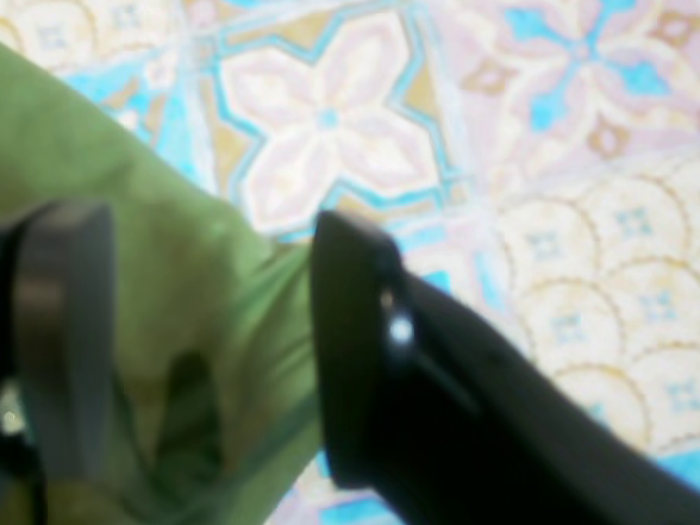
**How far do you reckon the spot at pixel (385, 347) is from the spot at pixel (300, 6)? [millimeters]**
188

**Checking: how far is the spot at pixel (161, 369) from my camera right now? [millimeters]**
203

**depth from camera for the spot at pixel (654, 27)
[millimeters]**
253

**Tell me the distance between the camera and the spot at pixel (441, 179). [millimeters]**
235

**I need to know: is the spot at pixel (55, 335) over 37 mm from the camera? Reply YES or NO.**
YES.

